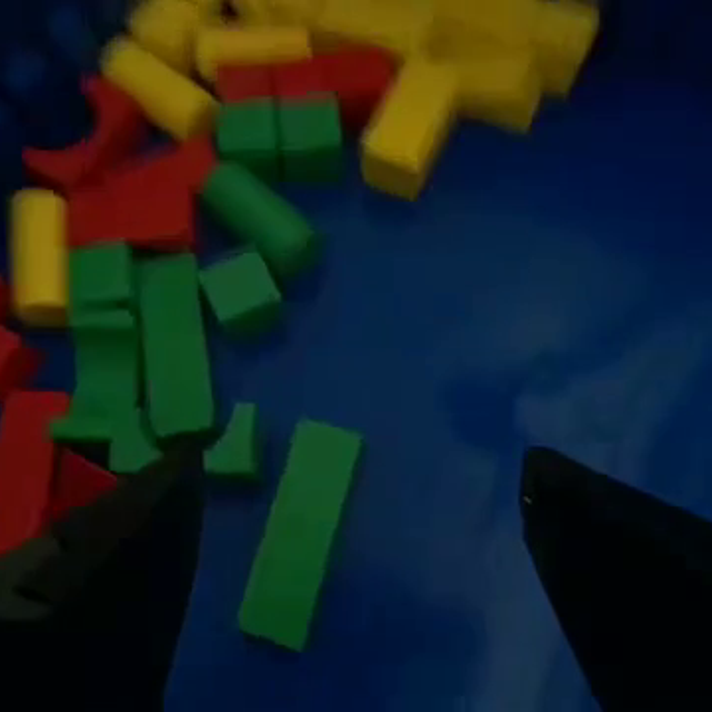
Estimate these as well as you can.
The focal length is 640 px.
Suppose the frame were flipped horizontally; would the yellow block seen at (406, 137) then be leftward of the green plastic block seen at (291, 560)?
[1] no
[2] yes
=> [2]
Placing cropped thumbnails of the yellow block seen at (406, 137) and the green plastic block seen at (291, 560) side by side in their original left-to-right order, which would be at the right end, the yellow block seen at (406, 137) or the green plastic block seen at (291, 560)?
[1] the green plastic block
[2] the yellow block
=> [2]
